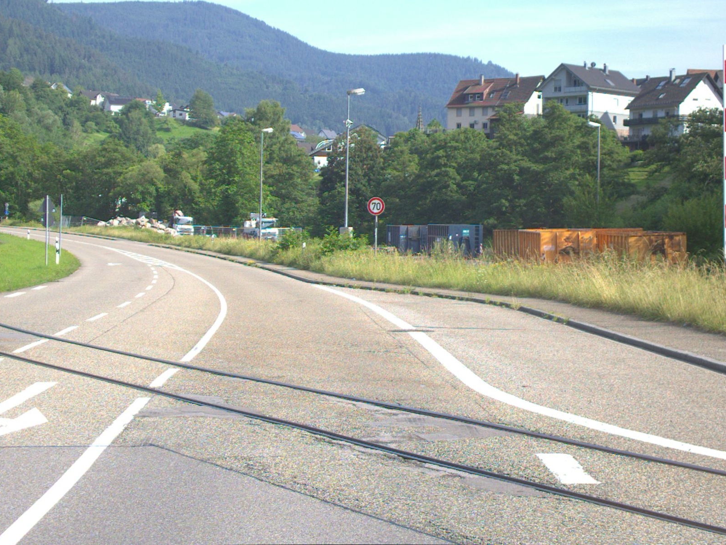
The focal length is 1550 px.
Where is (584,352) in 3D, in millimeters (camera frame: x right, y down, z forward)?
(2962, 1057, 20867)

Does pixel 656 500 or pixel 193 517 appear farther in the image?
pixel 656 500

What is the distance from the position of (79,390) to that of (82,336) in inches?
356

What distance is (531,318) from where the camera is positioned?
29310mm

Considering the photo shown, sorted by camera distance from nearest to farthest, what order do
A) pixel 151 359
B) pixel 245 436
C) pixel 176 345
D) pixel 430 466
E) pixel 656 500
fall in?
pixel 656 500 < pixel 430 466 < pixel 245 436 < pixel 151 359 < pixel 176 345

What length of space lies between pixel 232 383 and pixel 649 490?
6995mm

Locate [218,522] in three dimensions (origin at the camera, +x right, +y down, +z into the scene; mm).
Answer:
(-744, 1278, 8022)

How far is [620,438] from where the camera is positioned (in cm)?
1176

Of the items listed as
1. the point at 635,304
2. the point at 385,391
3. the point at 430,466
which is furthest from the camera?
the point at 635,304

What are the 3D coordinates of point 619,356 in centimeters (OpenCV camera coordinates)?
(329, 108, 2001)

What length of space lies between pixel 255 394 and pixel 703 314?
12641 mm

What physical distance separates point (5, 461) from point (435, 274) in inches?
1386

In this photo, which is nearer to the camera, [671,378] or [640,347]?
[671,378]

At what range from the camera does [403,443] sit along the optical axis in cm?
1130

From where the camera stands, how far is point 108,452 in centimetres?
1070

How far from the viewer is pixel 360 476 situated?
960 centimetres

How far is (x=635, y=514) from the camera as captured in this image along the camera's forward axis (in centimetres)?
846

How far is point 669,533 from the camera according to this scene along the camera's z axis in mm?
7954

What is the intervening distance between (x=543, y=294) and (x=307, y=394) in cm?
2305

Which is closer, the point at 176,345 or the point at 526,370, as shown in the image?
the point at 526,370

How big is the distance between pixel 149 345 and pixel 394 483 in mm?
12314

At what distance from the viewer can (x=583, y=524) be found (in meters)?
8.11

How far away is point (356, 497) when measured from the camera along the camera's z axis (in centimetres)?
894
